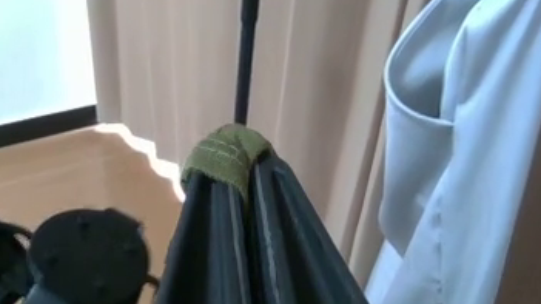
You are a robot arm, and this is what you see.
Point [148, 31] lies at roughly 124.9 cm from the camera.
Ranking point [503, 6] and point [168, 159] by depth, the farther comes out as point [168, 159].
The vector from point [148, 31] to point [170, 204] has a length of 54.9 cm.
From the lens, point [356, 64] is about 77.5 cm away.
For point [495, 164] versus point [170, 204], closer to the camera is point [495, 164].
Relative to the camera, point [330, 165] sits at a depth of 87.5 cm.
